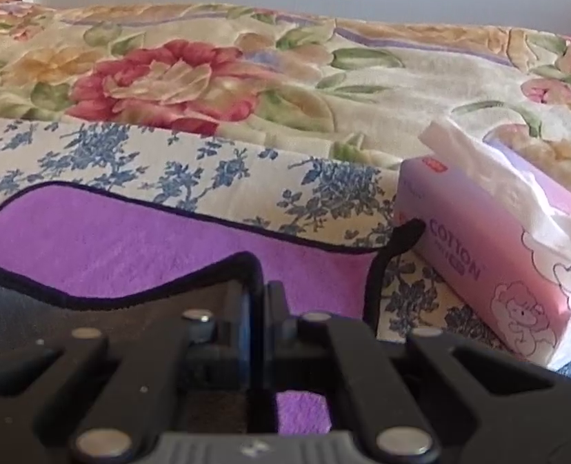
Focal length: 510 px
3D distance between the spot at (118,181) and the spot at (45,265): 11 cm.
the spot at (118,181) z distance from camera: 38 cm.
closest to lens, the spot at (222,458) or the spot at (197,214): The spot at (222,458).
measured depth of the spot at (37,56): 66 cm.
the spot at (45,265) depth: 29 cm.
